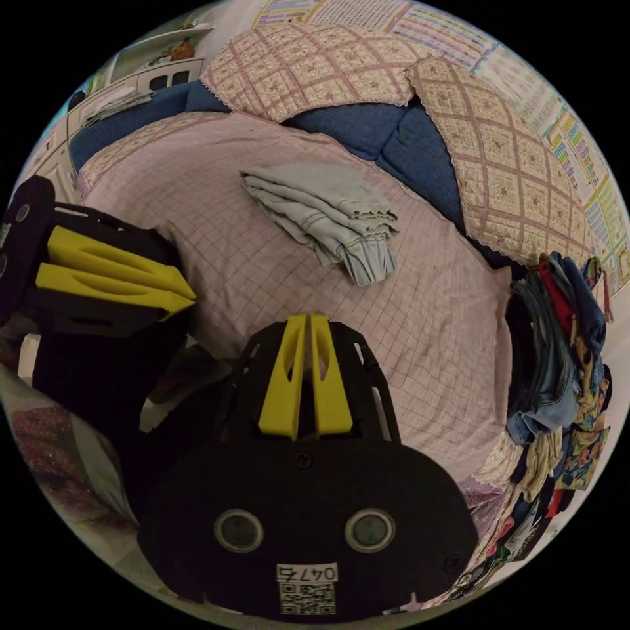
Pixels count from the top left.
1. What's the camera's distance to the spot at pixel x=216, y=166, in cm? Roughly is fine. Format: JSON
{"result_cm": 26}
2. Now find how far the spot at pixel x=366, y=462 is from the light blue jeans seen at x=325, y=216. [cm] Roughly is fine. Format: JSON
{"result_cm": 23}
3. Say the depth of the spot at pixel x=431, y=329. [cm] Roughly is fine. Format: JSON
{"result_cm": 26}
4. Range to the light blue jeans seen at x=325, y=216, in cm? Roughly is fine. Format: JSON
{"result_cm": 20}
